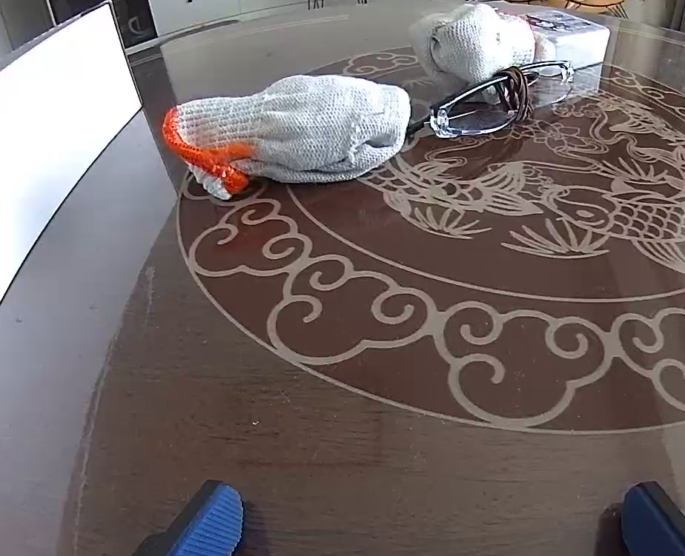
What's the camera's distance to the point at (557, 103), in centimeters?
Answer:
I'd say 24.9 cm.
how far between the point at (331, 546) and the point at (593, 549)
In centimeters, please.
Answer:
6.9 cm or so.
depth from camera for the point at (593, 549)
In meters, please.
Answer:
Its depth is about 0.087 m.
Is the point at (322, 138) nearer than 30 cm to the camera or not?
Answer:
yes
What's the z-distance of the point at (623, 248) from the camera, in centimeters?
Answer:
It's 15.7 cm away.
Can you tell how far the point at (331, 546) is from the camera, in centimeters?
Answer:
Looks like 10.2 cm.
